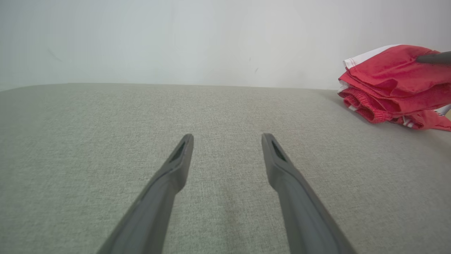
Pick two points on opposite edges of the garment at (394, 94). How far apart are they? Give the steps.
Physical size ≈ 13.9 cm
Edges: (393, 122), (398, 45)
Apparent size = √((398 - 393)² + (122 - 45)²) = 77 px
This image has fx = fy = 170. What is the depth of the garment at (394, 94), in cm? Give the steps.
Distance = focal length · physical size / apparent size = 170 · 13.9 / 77 = 30.7 cm
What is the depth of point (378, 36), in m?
0.56
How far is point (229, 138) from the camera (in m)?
0.21
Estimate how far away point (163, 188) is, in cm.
6.8
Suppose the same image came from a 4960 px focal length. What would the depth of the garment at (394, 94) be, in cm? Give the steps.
Distance = focal length · physical size / apparent size = 4960 · 13.9 / 77 = 895.4 cm
